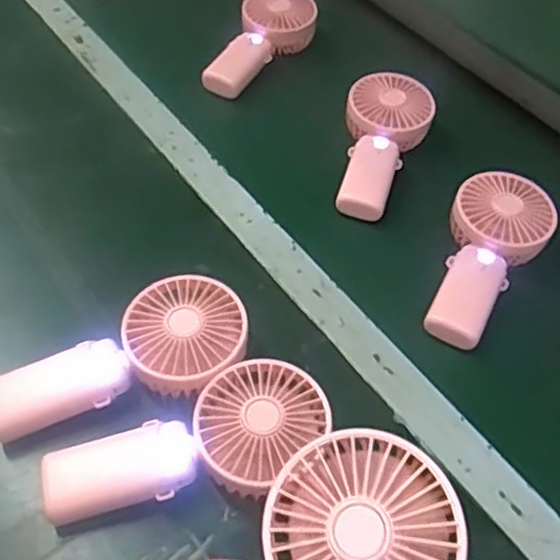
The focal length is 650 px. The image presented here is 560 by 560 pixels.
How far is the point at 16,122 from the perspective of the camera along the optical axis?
63.1 centimetres

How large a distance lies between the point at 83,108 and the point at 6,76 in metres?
0.097

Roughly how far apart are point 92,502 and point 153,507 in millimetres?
40

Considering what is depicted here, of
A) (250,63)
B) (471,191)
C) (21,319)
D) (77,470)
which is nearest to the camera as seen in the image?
(77,470)

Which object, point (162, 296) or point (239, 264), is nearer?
point (162, 296)

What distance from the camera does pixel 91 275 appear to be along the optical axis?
551mm

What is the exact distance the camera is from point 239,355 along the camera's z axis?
0.448 metres

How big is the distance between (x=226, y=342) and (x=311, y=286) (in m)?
0.118

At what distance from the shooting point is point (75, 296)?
0.535 metres

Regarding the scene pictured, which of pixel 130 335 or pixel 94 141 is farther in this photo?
pixel 94 141

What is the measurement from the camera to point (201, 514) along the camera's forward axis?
419 mm

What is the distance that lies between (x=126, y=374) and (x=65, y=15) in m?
0.508

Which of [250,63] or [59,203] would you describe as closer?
[59,203]

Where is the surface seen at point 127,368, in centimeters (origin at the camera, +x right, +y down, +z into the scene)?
(-10.6, 6.1, 44.9)

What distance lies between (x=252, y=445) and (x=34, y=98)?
1.454 ft

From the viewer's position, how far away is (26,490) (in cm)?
41.7

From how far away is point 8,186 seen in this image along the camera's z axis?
594mm

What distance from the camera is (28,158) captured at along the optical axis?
609 mm

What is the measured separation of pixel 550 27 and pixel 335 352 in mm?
913

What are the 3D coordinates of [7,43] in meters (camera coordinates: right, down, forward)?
(-0.297, -0.258, 0.695)

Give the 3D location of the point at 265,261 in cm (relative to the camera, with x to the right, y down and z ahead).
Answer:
(-1.3, -1.6, 56.1)

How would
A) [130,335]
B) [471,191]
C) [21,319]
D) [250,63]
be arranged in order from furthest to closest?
[250,63] → [471,191] → [21,319] → [130,335]

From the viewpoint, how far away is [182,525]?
0.414 m
